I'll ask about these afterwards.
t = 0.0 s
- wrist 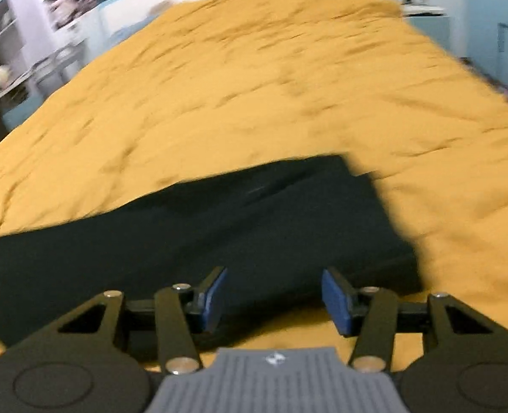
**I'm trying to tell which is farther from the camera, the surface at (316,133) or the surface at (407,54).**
the surface at (407,54)

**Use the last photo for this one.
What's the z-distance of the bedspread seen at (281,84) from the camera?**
~567 mm

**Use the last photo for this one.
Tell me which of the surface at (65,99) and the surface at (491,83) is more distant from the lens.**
the surface at (491,83)

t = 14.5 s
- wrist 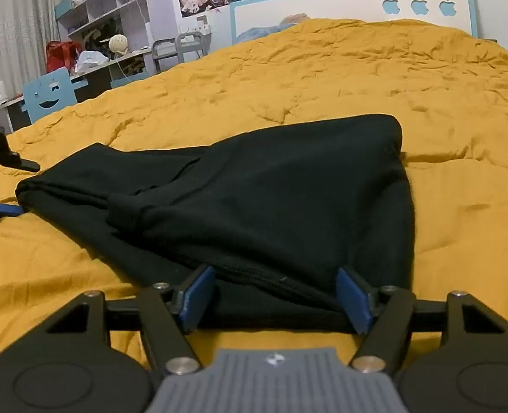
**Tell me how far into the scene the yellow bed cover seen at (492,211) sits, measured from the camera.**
~162 mm

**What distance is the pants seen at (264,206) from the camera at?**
~163 mm

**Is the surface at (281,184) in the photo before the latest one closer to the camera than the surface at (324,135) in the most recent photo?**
no

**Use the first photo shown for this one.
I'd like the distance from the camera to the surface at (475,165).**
~267 mm

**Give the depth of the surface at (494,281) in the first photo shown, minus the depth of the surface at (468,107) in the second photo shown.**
-192 mm

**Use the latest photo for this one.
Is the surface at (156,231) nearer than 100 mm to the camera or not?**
no

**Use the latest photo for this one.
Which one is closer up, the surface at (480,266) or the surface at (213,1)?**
the surface at (480,266)

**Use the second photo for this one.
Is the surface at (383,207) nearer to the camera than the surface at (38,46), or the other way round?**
the surface at (383,207)

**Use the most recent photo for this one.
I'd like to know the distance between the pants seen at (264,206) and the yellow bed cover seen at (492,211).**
~145 mm

